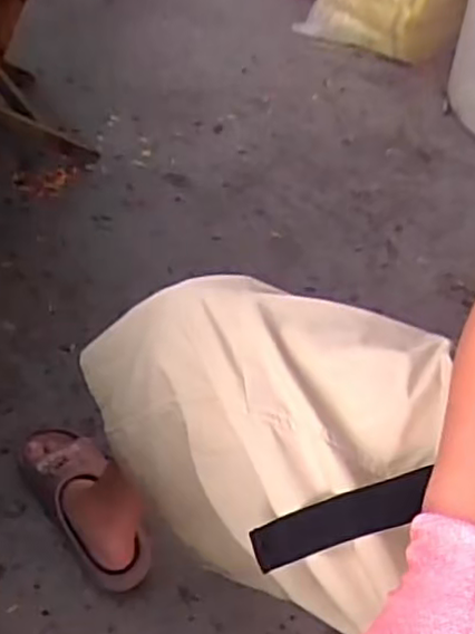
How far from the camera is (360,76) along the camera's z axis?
4.720 ft

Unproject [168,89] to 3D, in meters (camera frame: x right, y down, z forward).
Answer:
(-0.119, -0.391, 1.396)

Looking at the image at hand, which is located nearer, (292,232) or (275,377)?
(275,377)

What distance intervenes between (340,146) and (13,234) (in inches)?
22.50

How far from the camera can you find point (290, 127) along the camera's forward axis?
1367 mm

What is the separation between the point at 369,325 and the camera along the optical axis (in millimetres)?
577

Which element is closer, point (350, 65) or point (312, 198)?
point (312, 198)

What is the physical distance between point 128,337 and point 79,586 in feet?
1.30

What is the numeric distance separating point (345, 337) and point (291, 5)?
1.12 meters

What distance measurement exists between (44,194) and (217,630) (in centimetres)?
75.8

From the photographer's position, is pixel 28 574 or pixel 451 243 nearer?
pixel 28 574

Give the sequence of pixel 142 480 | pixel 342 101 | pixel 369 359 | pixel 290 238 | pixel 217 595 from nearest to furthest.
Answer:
pixel 369 359 → pixel 142 480 → pixel 217 595 → pixel 290 238 → pixel 342 101

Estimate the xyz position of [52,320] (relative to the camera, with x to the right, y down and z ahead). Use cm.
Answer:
(-27.4, 0.9, 113.9)

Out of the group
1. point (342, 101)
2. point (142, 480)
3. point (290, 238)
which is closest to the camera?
point (142, 480)

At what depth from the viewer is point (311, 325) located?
57.9cm

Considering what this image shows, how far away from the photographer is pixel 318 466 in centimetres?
52.4

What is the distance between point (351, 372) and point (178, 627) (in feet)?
1.64

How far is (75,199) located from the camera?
50.18 inches

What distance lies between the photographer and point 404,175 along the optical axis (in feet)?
4.38

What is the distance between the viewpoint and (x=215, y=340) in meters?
0.58

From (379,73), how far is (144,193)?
1.660 feet

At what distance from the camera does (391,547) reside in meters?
0.47

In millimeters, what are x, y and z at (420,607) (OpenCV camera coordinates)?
(76, 120, 297)
